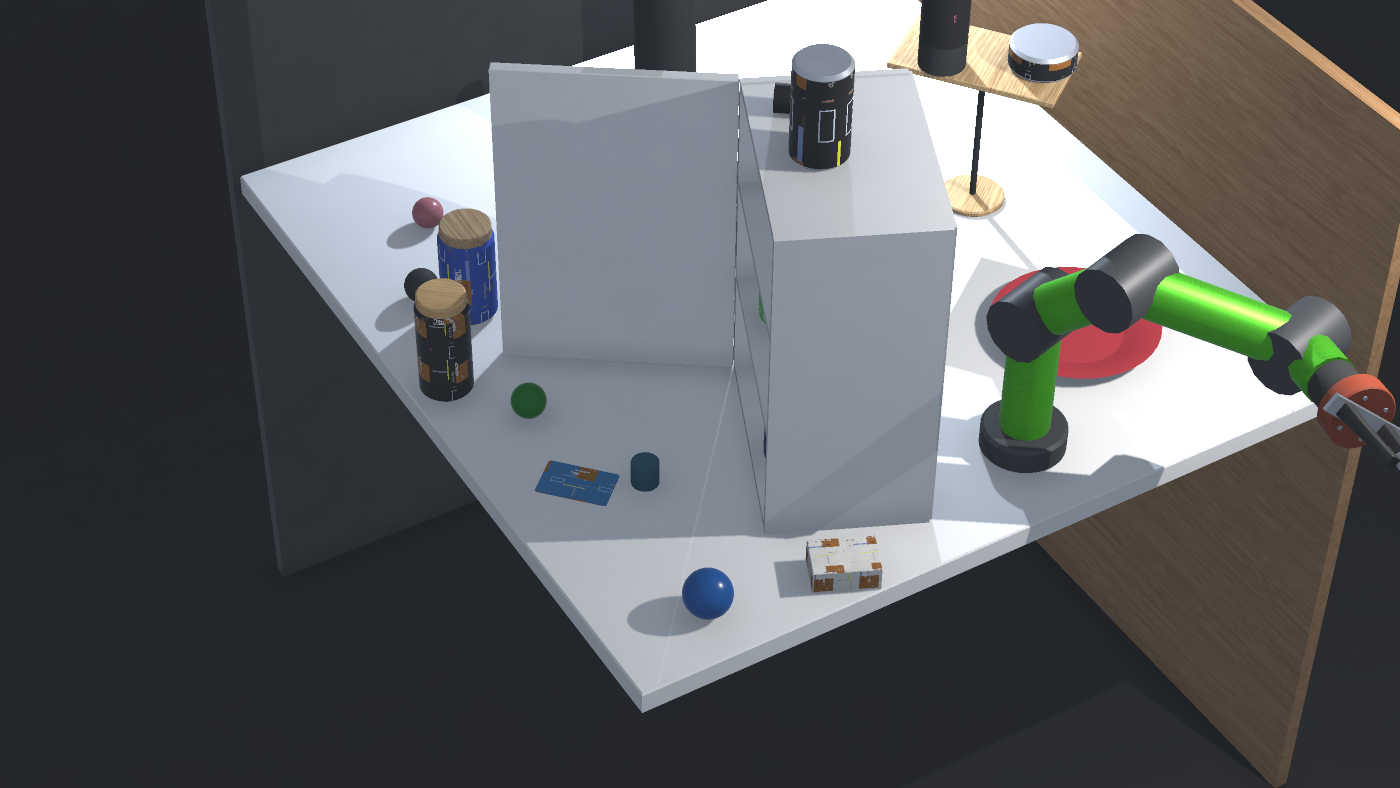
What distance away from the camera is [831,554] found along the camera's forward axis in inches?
122.73

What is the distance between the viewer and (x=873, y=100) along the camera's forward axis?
10.125ft

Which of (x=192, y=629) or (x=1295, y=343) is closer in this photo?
(x=1295, y=343)

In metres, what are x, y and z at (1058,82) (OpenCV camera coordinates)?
(0.438, -0.381, 3.460)

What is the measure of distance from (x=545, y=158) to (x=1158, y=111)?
2.736ft

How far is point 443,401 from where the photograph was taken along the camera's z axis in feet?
10.95

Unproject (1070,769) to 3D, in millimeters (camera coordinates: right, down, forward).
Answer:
(509, 516, 3890)

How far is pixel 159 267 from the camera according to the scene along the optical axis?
468.0 cm

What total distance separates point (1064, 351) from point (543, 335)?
0.63 metres

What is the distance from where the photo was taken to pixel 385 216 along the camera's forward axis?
11.831 feet

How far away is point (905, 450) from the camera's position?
122.87 inches

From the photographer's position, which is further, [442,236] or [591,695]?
[591,695]

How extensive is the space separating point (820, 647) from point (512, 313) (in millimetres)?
924

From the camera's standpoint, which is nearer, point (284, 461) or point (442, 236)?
point (442, 236)

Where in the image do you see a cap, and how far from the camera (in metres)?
(645,471), 3.213 metres

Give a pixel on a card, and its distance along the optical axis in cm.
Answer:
(577, 483), 324.2 cm

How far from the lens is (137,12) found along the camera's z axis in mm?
5231

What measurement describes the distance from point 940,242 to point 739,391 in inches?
19.40

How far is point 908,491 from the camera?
3.16 m
